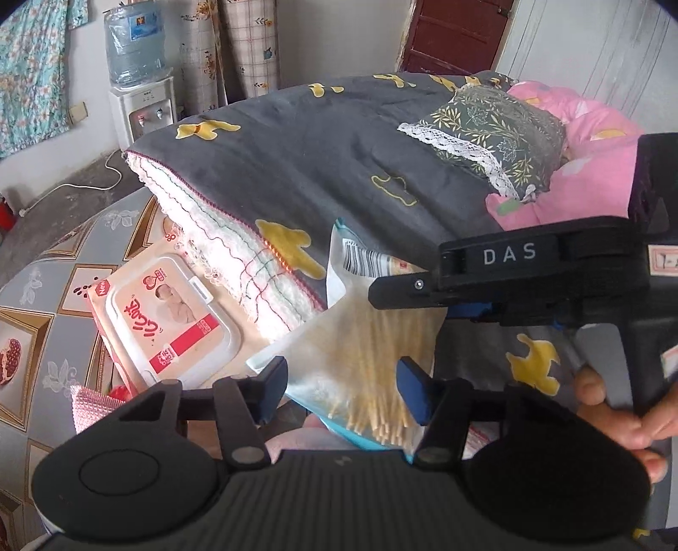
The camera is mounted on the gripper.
Does point (557, 115) appear closer to the camera than point (217, 300) in this picture? Write 1 for yes and 0 for no.
0
Verify: point (475, 544) has smaller depth from the camera than point (347, 62). Write 1 for yes and 0 for no.
1
Depth to point (239, 328), please. Use a full sentence.
The depth at point (239, 328) is 183 millimeters.
Point (217, 300) and point (347, 62): distance? Tell me briefly.
Straight-line distance, point (217, 300) to point (347, 62): 2279 millimeters.
What is the distance between the camera and point (261, 237)? Use a full sentence.
Point (261, 237) has a depth from the camera of 196 millimeters.
In this photo, does point (382, 181) lie less than 670 millimeters from the point the shot was taken from? Write 1 for yes and 0 for no.
1
